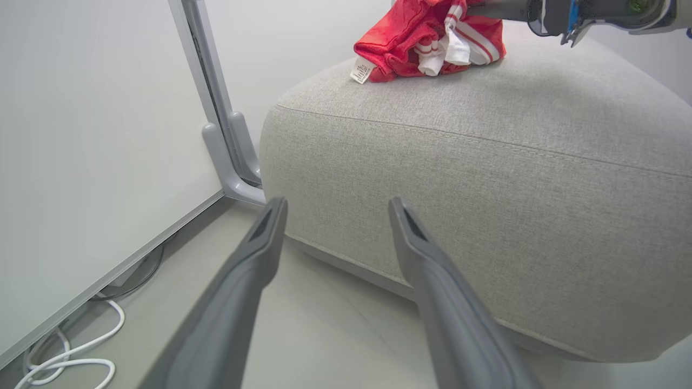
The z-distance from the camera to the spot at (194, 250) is 60.3 cm.
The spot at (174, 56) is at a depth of 47.8 cm.
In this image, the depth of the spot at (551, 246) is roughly 23.8 cm.
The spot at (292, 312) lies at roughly 47.4 cm from the camera.
